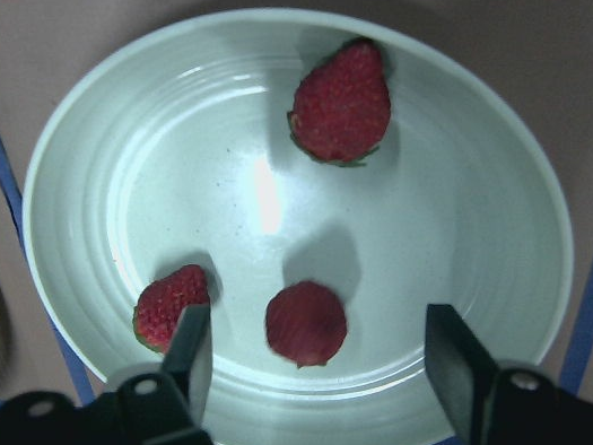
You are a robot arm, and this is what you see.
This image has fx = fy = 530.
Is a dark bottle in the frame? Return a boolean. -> False
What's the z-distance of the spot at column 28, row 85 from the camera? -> Maybe 19.0 cm.
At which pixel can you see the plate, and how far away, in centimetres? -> column 453, row 193, 18.3 cm
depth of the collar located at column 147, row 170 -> I don't see the collar anywhere in the frame.
